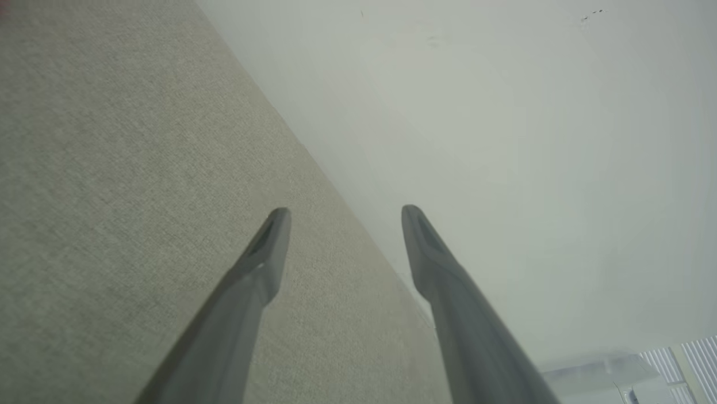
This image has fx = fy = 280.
(1) Report the depth value at the spot at pixel 466,118.
Solution: 23.3 inches
(2) Along the viewing direction, how far away is the spot at pixel 85,323?
Solution: 5.3 inches
(3) Need the farther of the spot at pixel 349,201 and the spot at pixel 279,348 from the camera.
Solution: The spot at pixel 349,201
(4) Can you tell how far the spot at pixel 657,162 is from the camera?
Solution: 23.4 inches
(5) I'm checking: the spot at pixel 286,80 further than 40 inches from the camera?
Solution: No
(6) Less than 10 inches from the camera: is that where the spot at pixel 147,187 is?
Solution: Yes
